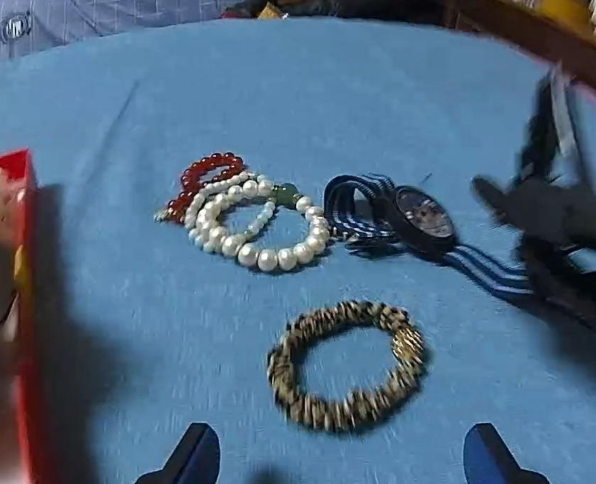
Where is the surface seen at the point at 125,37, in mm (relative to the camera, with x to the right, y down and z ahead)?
(-256, -308, 555)

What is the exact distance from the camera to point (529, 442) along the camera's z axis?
136 millimetres

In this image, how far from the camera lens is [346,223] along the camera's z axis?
22.4 cm

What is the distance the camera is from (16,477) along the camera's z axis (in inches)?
4.53

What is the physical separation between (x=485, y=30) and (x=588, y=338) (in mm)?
1092

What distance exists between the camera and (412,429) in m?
0.144

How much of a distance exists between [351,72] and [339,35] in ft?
0.530

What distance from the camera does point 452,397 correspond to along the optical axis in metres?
0.153

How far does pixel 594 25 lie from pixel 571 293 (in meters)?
0.831

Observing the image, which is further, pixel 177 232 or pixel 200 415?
pixel 177 232

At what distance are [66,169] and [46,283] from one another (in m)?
0.115

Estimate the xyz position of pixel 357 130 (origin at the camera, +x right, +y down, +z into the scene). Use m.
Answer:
(0.043, -0.086, 0.324)

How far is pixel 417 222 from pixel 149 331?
135 mm

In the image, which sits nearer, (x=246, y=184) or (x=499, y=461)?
(x=499, y=461)

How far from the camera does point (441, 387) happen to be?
6.19 inches

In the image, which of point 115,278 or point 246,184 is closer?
point 115,278

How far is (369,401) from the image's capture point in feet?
0.475

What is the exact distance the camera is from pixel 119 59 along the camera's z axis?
1.548 ft

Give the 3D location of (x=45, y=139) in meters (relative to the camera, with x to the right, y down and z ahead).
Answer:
(-0.212, -0.094, 0.316)

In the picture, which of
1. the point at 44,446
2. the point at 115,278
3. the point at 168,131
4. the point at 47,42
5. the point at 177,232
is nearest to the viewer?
the point at 44,446

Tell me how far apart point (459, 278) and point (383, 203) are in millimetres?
54

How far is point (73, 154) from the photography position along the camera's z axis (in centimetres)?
29.3

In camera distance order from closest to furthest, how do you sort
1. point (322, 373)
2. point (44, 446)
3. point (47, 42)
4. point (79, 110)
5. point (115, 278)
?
point (44, 446), point (322, 373), point (115, 278), point (79, 110), point (47, 42)
